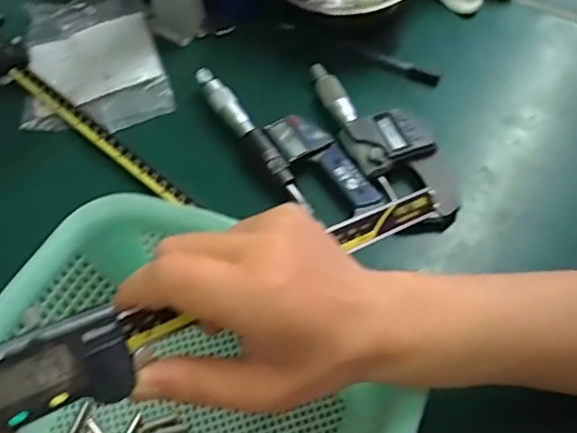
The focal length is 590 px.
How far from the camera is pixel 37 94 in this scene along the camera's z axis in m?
0.485

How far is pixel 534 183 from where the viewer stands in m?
0.416

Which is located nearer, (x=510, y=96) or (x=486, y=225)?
(x=486, y=225)

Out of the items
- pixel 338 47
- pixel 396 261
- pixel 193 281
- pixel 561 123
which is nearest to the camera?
pixel 193 281

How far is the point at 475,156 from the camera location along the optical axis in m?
0.430

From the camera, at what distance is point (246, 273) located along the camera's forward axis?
0.691 feet

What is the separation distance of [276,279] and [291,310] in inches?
0.50

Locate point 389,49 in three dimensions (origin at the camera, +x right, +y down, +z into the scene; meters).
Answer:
(0.081, -0.135, 0.490)

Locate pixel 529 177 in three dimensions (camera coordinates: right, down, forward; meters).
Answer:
(0.166, -0.026, 0.418)

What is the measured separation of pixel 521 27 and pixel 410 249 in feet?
0.779

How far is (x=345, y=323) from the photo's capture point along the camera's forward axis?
0.230m

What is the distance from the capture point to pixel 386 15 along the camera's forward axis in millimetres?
502

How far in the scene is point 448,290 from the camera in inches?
10.70

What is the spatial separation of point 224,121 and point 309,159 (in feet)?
0.239

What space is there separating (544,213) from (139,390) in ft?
1.012

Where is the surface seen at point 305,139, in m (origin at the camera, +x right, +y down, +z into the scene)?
(0.012, -0.056, 0.436)

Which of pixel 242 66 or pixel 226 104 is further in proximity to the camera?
pixel 242 66

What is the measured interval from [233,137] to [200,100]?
5.0cm

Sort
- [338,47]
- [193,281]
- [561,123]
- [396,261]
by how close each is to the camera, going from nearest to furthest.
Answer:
[193,281] → [396,261] → [561,123] → [338,47]

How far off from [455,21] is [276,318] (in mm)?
384

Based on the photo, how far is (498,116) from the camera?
45.2 centimetres

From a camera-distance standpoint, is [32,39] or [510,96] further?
[32,39]

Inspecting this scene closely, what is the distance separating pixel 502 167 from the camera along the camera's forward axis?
1.390 ft
